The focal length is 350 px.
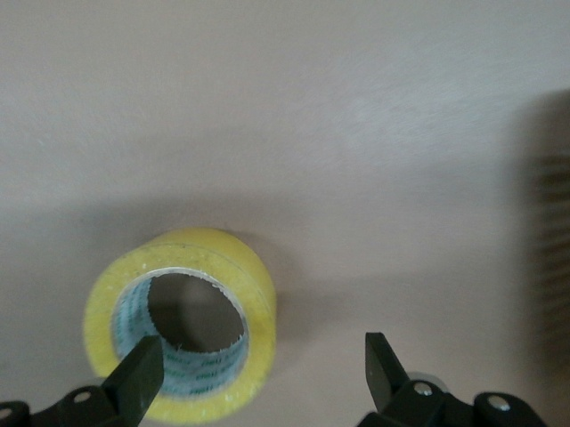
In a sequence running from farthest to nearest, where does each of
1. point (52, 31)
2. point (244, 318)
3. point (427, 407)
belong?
1. point (52, 31)
2. point (244, 318)
3. point (427, 407)

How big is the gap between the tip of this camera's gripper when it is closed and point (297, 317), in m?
0.077

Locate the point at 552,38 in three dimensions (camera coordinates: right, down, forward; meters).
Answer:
(0.166, -0.110, 0.214)

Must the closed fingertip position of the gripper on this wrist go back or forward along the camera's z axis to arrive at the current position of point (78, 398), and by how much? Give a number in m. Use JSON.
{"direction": "back", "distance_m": 0.062}

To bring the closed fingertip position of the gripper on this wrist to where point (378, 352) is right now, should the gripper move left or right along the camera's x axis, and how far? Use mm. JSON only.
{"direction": "right", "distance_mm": 45}

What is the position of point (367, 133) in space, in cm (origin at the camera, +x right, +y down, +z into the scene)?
(5.2, -5.2, 22.2)

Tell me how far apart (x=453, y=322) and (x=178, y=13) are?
0.272m

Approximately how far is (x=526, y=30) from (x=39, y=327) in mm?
377

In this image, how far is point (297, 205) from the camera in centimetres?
22.8

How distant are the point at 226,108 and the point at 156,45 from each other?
0.192 feet

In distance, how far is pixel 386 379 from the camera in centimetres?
11.6

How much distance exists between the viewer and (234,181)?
226 mm

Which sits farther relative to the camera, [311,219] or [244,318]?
[311,219]

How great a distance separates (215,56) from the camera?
21.6 cm

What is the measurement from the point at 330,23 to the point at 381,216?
127 mm

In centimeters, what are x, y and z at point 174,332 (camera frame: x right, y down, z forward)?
(-7.9, 8.2, 23.8)

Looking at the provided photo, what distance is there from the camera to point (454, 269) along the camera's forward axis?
233mm

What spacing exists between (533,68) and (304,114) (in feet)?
0.484

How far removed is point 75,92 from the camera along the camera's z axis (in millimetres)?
218

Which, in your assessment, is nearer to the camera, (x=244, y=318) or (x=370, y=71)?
(x=244, y=318)

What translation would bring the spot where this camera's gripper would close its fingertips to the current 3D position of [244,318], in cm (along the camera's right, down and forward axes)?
(-1.2, -0.5, 1.9)

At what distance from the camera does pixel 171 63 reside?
0.216m

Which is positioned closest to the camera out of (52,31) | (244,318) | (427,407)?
(427,407)

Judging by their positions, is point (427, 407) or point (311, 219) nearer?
point (427, 407)

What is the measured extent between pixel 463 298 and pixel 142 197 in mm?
228

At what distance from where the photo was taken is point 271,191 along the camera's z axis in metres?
0.227

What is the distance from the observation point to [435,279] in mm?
234
